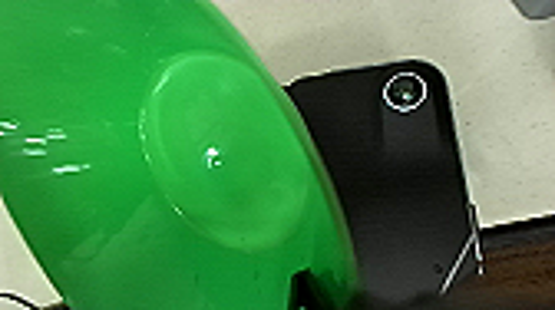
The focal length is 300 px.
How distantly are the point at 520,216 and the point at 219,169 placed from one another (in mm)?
678

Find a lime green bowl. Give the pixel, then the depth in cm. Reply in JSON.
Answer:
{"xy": [166, 166], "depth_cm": 18.9}

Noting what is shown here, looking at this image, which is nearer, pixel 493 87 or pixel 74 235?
pixel 74 235

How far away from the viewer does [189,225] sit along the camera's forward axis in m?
0.190

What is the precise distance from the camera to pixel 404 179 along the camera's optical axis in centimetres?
39.5

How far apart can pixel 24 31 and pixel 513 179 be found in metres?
0.765

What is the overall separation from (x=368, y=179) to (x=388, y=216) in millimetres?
54

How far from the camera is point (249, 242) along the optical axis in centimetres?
17.7

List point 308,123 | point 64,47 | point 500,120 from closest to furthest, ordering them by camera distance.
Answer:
point 64,47
point 308,123
point 500,120

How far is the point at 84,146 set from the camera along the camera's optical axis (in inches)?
7.30

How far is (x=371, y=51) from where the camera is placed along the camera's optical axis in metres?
0.722

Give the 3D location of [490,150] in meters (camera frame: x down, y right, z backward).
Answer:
(-0.010, 0.442, -0.617)

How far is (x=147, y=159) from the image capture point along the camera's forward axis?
0.193 meters

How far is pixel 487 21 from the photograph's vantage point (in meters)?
0.638

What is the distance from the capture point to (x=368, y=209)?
39.9 centimetres

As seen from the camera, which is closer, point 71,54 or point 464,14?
point 71,54

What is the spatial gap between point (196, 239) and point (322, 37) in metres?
0.702

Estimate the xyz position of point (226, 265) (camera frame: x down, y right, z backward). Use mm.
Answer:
(67, -30, -179)
